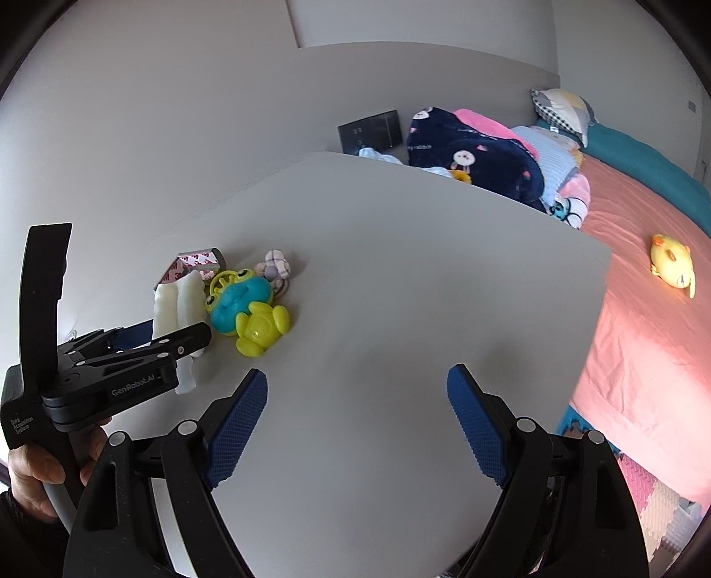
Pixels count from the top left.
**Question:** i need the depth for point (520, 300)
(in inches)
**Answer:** 6.9 inches

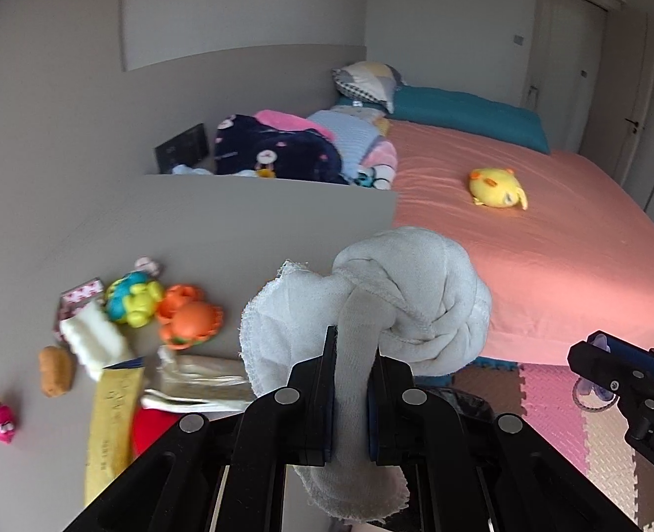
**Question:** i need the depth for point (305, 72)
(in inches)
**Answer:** 46.3 inches

